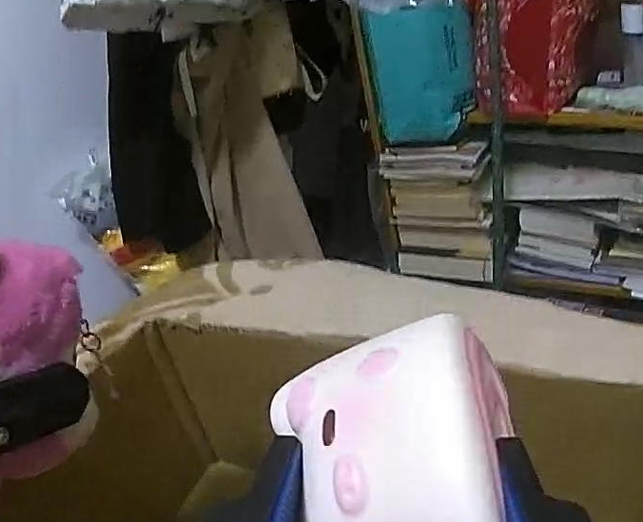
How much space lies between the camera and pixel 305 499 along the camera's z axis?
0.11 m

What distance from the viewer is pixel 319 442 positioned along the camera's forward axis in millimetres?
112

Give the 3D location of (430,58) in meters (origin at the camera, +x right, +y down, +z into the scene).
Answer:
(0.175, -0.342, 0.934)

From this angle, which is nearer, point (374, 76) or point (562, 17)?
point (562, 17)

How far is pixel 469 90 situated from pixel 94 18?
635 millimetres

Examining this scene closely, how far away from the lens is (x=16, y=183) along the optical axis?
3.737ft

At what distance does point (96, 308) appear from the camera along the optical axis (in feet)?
4.39

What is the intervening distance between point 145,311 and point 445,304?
12.13 inches

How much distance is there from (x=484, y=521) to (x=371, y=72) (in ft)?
3.40

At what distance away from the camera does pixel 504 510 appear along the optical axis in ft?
0.28

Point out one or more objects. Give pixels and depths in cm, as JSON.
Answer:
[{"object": "box", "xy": [591, 424], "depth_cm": 19.7}, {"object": "pale pink swirl-roll plush", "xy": [400, 500], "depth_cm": 9.2}]

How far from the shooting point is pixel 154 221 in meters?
1.15

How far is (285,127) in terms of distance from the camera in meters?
1.20

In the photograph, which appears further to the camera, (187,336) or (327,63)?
(327,63)

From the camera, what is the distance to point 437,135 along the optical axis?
1017 millimetres

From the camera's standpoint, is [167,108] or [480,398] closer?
[480,398]

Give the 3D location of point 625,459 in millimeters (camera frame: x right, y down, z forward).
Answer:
(117, 77, 196)

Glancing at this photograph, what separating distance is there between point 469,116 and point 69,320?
0.93 m
